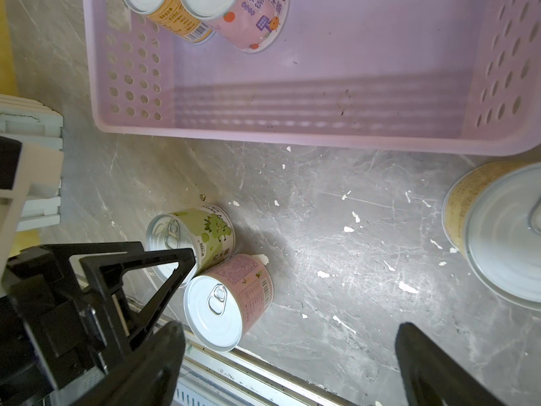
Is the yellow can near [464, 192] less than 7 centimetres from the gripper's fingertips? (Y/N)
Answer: N
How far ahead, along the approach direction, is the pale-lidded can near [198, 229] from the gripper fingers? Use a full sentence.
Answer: The axial distance from the jaws to the pale-lidded can near [198, 229] is 13.8 centimetres.
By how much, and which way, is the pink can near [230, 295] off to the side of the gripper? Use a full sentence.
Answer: The left/right gap between the gripper fingers and the pink can near [230, 295] measures 5.3 centimetres left.
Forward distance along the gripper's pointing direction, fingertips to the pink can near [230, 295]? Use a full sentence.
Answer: Moving straight along its axis, the tool tip reaches the level of the pink can near [230, 295] after 9.5 centimetres.
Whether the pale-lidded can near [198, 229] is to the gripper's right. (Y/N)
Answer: N
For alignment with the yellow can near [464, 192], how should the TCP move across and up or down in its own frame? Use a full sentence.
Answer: The sideways and vertical offset from the gripper's axis to the yellow can near [464, 192] is 12.2 centimetres right and 2.4 centimetres up.
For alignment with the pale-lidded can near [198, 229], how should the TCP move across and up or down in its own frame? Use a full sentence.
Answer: To center the pale-lidded can near [198, 229] on the tool axis, the gripper moves 9.1 centimetres left and 4.0 centimetres down.
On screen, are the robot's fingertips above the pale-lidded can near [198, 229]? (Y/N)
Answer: N.
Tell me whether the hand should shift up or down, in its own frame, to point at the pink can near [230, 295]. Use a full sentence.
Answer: To aim directly at the pink can near [230, 295], the end effector must shift, in its own frame, down.
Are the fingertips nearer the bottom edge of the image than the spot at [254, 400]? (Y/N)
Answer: N.
